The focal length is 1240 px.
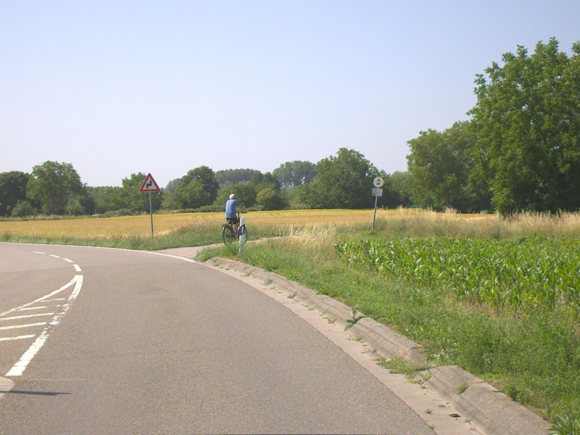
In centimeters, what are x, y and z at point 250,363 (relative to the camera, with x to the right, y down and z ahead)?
(-37, 135, 1155)

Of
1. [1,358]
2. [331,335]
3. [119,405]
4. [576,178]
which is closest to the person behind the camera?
[119,405]

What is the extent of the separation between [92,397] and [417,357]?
3224mm

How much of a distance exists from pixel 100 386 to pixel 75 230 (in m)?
58.4

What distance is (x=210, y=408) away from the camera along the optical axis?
9.06 meters

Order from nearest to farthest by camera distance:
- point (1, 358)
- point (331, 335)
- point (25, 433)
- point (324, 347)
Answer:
point (25, 433), point (1, 358), point (324, 347), point (331, 335)

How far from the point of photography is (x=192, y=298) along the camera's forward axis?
19.1 meters

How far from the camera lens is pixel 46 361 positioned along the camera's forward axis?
11.7 meters

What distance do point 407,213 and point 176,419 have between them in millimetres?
43638

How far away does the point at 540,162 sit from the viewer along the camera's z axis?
70008mm

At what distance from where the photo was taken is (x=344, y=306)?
16.4m

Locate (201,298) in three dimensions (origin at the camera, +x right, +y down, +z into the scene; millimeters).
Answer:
(-1373, 1246, 19159)

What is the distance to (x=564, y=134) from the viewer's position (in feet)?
224

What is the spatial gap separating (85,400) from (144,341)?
402cm

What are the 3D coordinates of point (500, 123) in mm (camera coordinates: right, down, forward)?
(11958, -5334, 70708)

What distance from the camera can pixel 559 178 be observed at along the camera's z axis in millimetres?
68722

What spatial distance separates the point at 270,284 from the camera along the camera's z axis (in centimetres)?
2247

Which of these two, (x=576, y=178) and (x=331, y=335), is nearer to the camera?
(x=331, y=335)

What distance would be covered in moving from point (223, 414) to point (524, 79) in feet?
216

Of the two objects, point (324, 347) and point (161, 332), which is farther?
point (161, 332)

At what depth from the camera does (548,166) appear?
69.3 metres

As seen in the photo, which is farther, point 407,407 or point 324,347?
point 324,347

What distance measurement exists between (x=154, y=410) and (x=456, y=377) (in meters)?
2.53
